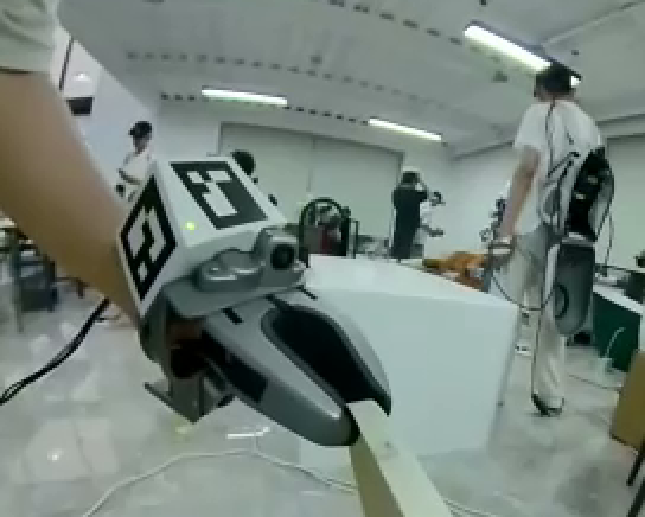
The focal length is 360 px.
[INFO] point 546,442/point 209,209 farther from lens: point 546,442
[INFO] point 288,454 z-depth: 114.1 centimeters
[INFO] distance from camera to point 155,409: 147.1 centimeters
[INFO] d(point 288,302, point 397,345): 90.2 centimeters
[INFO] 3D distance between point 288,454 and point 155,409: 66.4 centimeters
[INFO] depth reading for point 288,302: 25.5 centimeters
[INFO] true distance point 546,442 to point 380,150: 604.3 centimeters
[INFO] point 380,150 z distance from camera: 660.6 centimeters
